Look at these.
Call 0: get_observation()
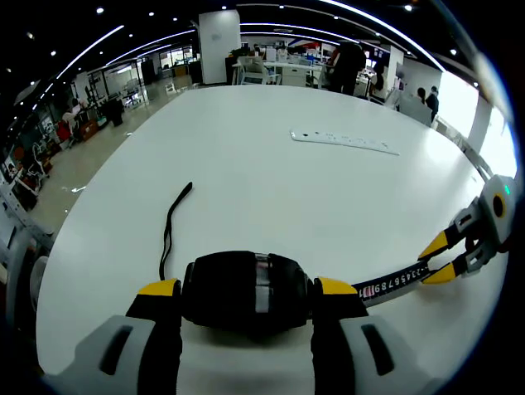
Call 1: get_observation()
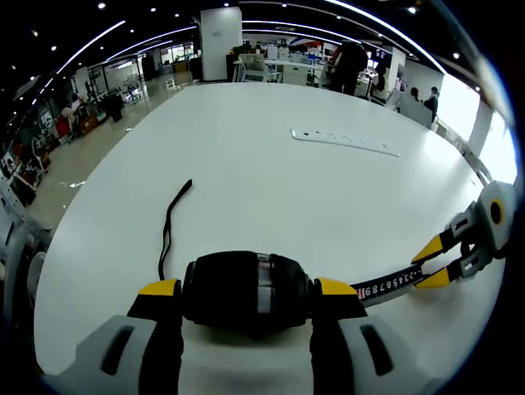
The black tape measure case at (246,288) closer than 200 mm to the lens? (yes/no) yes
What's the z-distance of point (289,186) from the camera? 238 mm
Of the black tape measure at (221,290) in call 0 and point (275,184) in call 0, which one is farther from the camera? point (275,184) in call 0
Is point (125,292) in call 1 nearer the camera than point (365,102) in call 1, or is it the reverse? point (125,292) in call 1
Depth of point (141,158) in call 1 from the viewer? 273 mm
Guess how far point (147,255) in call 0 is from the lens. 158 mm
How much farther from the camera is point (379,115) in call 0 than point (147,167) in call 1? 310 mm
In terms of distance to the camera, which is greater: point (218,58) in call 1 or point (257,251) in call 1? point (218,58) in call 1
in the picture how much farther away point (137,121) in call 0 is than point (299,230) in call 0 2361 mm
